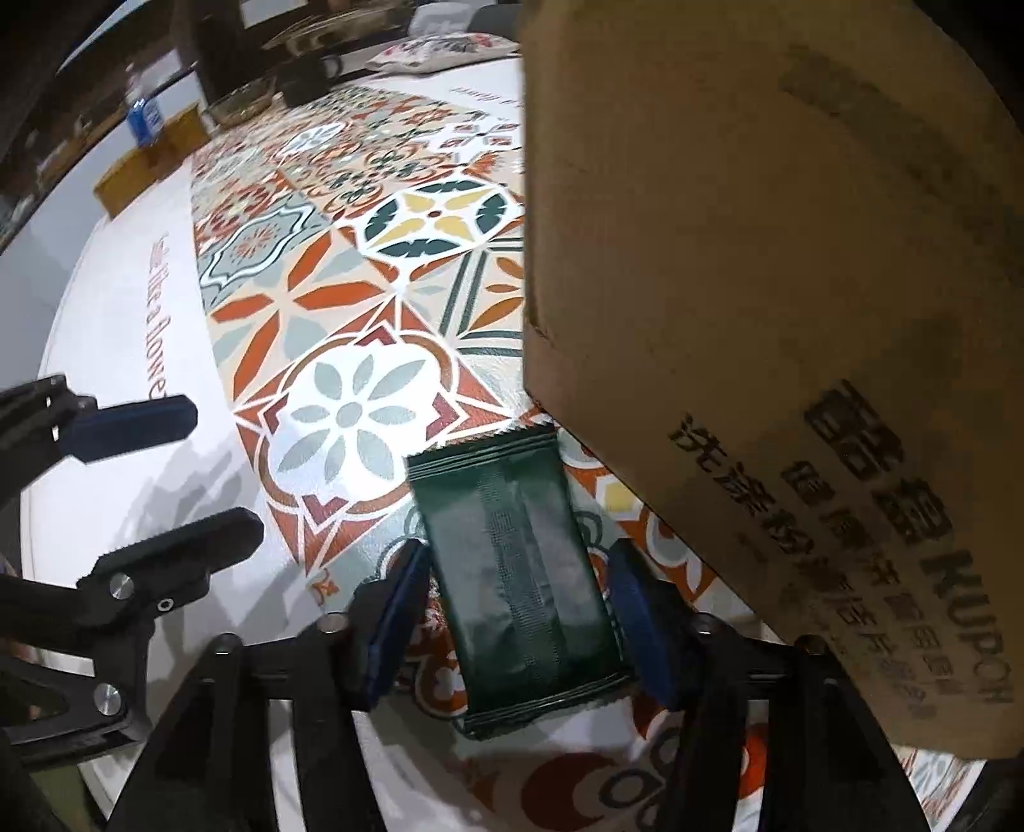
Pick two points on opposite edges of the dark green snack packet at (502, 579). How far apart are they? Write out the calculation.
True size ≈ 4.7 cm
Opposite edges: (441, 598), (587, 554)
Size in the image = √((587 − 441)² + (598 − 554)²) = 152 px
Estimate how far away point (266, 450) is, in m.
0.141
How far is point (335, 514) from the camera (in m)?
0.130
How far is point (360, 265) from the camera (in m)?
0.183
